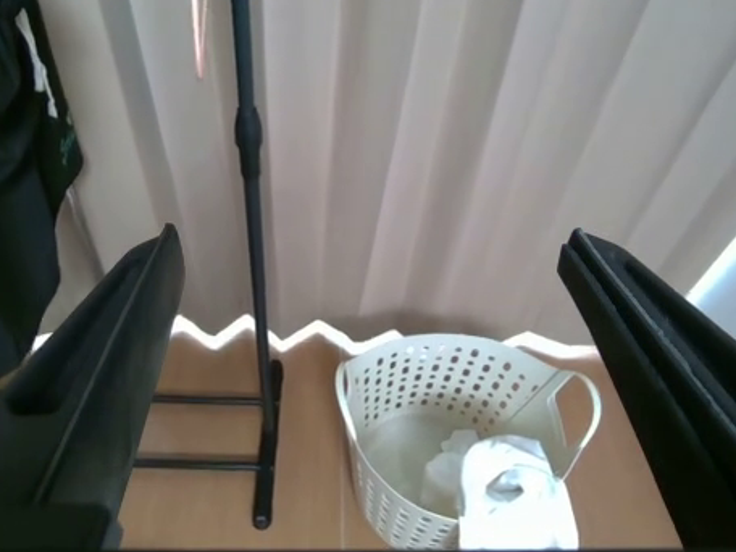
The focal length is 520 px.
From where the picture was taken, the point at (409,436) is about 125.2cm away.
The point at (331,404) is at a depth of 131.7cm.
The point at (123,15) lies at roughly 78.2cm from the camera.
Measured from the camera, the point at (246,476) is 115.5cm away.
